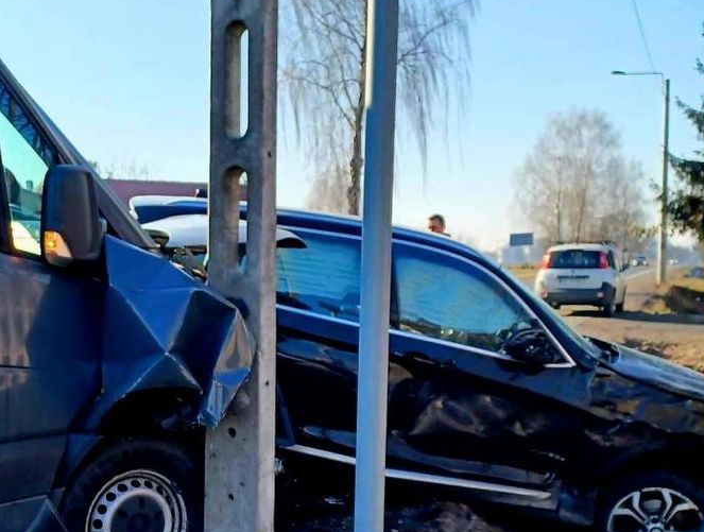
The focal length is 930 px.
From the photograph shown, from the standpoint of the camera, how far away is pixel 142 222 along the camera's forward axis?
664 centimetres

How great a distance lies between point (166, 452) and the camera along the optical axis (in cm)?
434

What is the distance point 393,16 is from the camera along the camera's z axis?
216 centimetres

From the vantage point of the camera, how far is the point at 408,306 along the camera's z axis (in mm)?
5800

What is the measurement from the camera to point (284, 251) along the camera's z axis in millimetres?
5968

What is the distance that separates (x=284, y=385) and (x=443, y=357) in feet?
3.22

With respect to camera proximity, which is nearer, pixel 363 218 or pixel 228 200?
pixel 363 218

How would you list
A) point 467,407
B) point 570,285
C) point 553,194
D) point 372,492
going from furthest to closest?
1. point 553,194
2. point 570,285
3. point 467,407
4. point 372,492

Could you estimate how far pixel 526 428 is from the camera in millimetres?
5634

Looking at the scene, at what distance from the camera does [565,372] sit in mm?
5679

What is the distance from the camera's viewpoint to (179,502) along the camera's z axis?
14.3 ft

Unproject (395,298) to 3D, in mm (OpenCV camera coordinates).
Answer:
(269, 207, 5786)

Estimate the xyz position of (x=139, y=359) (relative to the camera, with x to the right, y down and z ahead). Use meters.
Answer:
(-0.94, 0.42, 4.10)

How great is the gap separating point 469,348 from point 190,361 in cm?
212

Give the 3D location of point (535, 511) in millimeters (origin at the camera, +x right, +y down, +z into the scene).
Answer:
(1133, 1512, 5669)

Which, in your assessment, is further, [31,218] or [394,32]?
[31,218]

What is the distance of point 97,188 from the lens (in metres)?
4.31

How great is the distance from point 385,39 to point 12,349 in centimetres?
250

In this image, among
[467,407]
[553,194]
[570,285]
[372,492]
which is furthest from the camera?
[553,194]

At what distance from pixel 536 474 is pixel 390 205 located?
155 inches

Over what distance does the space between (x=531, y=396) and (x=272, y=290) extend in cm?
203

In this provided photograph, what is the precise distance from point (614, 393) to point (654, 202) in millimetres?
25238

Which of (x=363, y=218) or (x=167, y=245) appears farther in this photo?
(x=167, y=245)
